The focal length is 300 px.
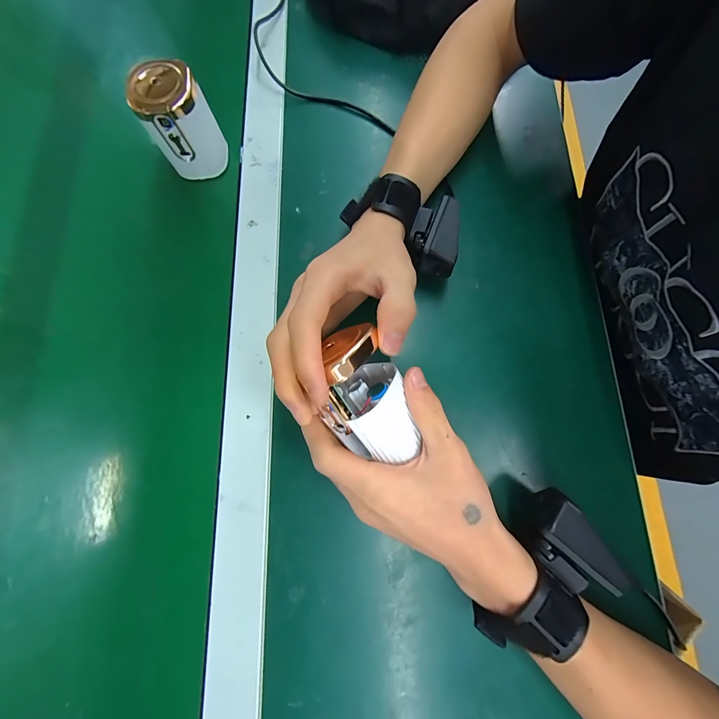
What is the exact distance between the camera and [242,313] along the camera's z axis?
27.9cm

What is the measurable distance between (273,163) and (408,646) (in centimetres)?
44.1

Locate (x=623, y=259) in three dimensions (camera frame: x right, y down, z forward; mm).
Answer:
(209, -79, 240)

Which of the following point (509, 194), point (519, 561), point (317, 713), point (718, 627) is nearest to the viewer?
point (519, 561)

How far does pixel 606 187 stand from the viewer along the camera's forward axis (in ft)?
0.848

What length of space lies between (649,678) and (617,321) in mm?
249

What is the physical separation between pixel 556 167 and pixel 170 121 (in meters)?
0.368

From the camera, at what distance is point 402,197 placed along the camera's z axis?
23.6 cm

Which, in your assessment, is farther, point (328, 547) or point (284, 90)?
point (284, 90)

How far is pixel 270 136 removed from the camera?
1.043 ft

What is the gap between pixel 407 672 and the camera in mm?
218

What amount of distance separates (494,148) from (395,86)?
13.9 cm

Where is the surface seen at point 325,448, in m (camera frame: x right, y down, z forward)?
(-0.021, 0.055, 0.188)

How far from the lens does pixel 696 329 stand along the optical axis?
0.620ft

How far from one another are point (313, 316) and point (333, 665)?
0.825 ft

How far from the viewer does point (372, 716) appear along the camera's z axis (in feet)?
0.700

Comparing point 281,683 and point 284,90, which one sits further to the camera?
point 284,90

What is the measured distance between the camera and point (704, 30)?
0.563 feet

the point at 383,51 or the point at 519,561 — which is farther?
the point at 383,51

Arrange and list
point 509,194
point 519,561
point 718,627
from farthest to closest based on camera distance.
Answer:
point 718,627
point 509,194
point 519,561

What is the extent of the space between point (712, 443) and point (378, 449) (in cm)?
23.9

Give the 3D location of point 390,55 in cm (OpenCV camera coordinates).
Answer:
(3.5, -33.8, 33.7)

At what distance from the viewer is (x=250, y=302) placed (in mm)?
282
